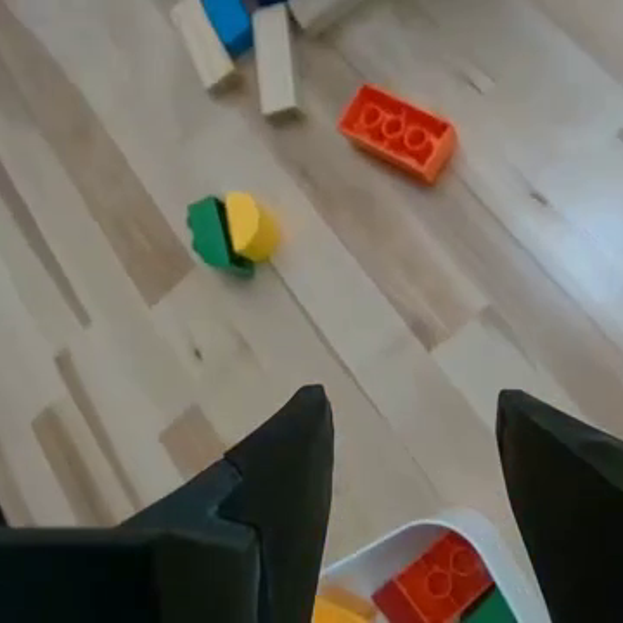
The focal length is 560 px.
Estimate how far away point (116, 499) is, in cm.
38.0
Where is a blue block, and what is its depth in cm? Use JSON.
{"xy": [239, 42], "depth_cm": 38.3}
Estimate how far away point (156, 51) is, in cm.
42.0
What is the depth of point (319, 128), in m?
0.37
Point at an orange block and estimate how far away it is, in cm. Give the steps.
Position in the image: (388, 127)
Edges: (350, 105), (449, 158)
Size in pixels = sqrt((449 - 350)**2 + (158 - 105)**2) = 112 px
Actual size ~ 6.9 cm
Depth = focal length * actual size / size in pixels = 560 * 6.9 / 112 = 34.5 cm
